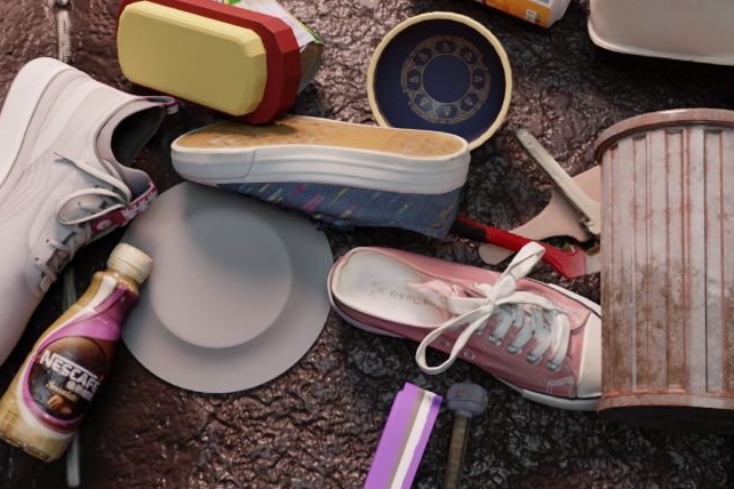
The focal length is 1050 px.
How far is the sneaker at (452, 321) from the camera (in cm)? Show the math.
Edge pixels: (330, 272), (601, 345)
Actual size across the view: about 20.4 cm
Size in pixels = sqrt((601 - 330)^2 + (345 - 272)^2) = 281 px
Depth = focal length * actual size / size in pixels = 1050 * 20.4 / 281 = 76.2 cm
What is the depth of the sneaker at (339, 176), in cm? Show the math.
Edge pixels: (170, 150), (463, 186)
Actual size across the view: about 23.1 cm
Size in pixels = sqrt((463 - 170)^2 + (186 - 150)^2) = 295 px
Depth = focal length * actual size / size in pixels = 1050 * 23.1 / 295 = 82.2 cm
